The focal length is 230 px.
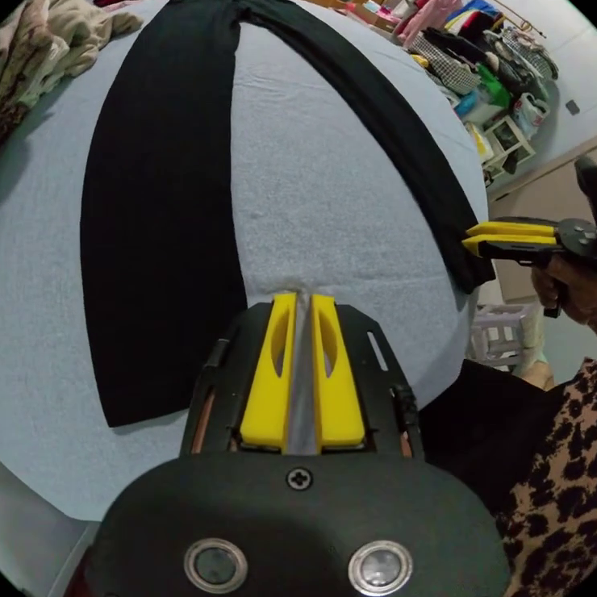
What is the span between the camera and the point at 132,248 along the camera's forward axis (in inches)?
6.08

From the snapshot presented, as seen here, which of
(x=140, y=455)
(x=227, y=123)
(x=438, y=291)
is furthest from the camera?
(x=438, y=291)

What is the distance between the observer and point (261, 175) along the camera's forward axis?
0.206 meters

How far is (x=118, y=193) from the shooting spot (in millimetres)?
149

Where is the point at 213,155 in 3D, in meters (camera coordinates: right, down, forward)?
(-0.084, -0.141, 0.190)

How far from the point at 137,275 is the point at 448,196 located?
0.434 meters

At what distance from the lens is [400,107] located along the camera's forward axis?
0.303 metres

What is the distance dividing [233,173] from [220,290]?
11.6 centimetres

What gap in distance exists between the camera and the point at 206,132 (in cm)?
18.8

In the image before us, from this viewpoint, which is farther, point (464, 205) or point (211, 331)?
point (464, 205)

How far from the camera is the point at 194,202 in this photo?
7.09 inches

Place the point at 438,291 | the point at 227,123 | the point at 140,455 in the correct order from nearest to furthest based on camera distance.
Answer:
the point at 140,455 → the point at 227,123 → the point at 438,291

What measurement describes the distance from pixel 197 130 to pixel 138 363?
0.748 feet

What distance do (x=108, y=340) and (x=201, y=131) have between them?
0.215m

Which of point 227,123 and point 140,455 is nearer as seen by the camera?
point 140,455

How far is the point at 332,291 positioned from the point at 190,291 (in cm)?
13.0

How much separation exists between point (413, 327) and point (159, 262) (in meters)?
0.278

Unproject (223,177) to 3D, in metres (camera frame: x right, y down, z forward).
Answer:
(-0.072, -0.116, 0.194)

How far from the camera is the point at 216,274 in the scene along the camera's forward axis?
18.5 cm

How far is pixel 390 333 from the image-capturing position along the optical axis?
9.54 inches

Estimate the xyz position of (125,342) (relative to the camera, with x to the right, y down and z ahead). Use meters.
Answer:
(-0.136, 0.034, 0.146)

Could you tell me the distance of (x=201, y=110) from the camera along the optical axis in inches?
7.33
